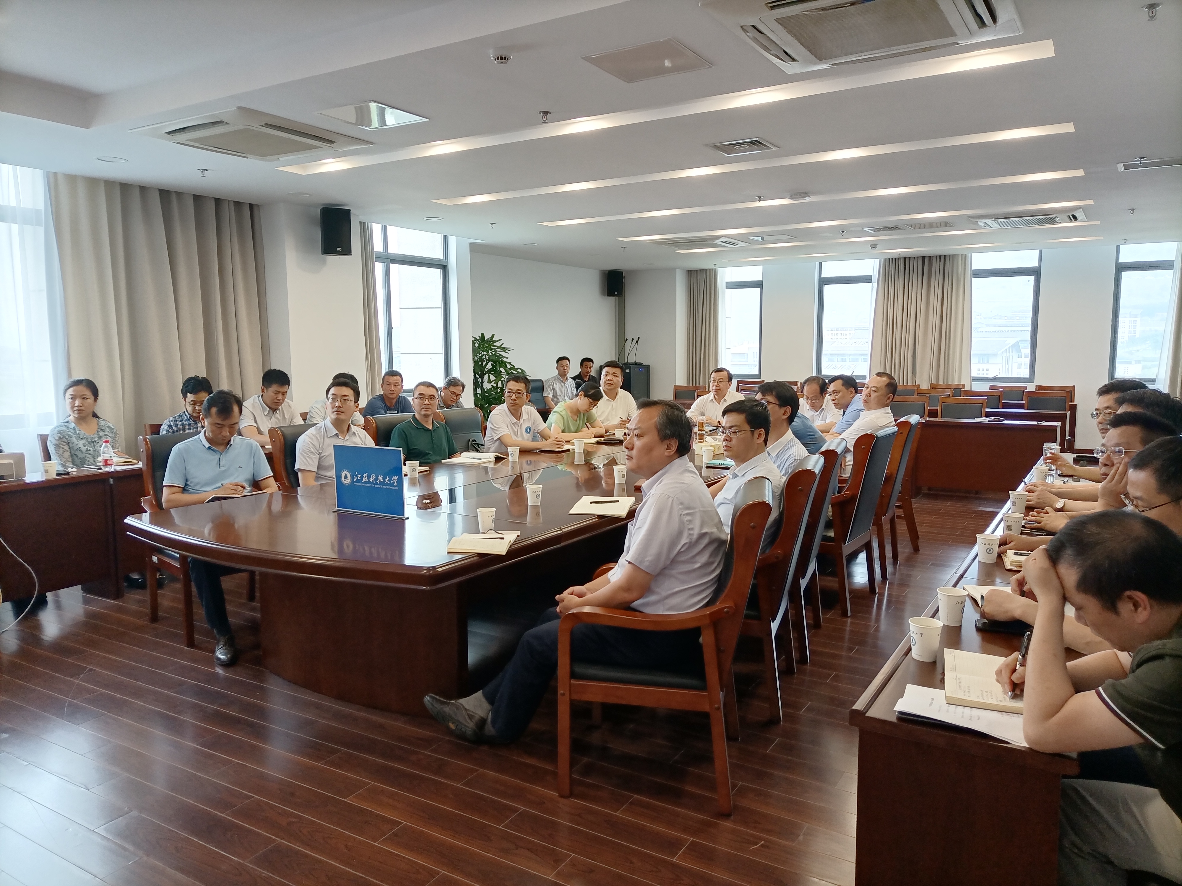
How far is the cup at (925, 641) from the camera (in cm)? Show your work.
Endpoints: (924, 616), (924, 661)
Physical size ≈ 10.0 cm
Apparent size = 661 - 616 = 45 px
Focal length ≈ 890 px
Distance from the camera = focal length × physical size / apparent size = 890 × 10.0 / 45 = 197.8 cm
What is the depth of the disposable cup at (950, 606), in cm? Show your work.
Endpoints: (951, 587), (951, 625)
Physical size ≈ 9.9 cm
Apparent size = 625 - 587 = 38 px
Distance from the camera = focal length × physical size / apparent size = 890 × 9.9 / 38 = 231.9 cm
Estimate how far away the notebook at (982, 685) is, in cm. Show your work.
Endpoints: (945, 685), (1023, 696)
Physical size ≈ 16.2 cm
Apparent size = √((1023 - 945)² + (696 - 685)²) = 79 px
Distance from the camera = focal length × physical size / apparent size = 890 × 16.2 / 79 = 182.5 cm
